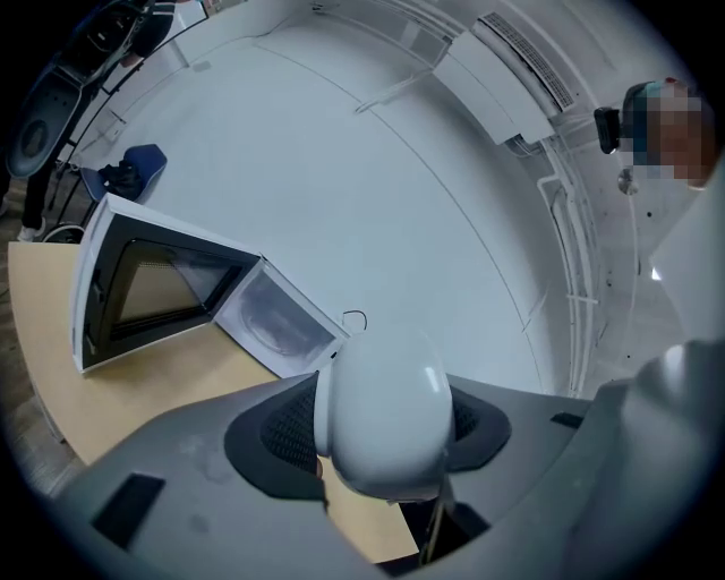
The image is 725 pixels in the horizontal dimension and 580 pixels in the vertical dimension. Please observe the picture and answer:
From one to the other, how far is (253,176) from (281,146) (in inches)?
9.77

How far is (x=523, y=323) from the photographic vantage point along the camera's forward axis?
1460mm

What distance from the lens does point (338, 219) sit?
0.927m

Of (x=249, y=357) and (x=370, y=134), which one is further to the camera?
(x=370, y=134)

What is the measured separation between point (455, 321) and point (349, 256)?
92.6cm

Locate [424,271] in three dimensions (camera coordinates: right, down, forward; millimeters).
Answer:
(386, -117, 1092)

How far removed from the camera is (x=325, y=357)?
44.2 centimetres

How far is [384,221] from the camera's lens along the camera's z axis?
0.992 meters

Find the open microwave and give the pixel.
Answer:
(171, 296)

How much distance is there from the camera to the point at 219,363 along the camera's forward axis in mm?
355

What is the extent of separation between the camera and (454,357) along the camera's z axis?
1256mm

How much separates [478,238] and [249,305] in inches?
59.50

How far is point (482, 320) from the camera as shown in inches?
50.36

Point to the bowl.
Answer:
[385,415]

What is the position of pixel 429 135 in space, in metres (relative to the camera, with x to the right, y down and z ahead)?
(0.488, -1.172, 0.994)

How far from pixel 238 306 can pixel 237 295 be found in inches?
3.96

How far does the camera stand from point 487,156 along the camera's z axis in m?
1.136

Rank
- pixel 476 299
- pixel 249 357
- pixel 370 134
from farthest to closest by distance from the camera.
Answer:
pixel 476 299 > pixel 370 134 > pixel 249 357

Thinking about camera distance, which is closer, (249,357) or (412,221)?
(249,357)
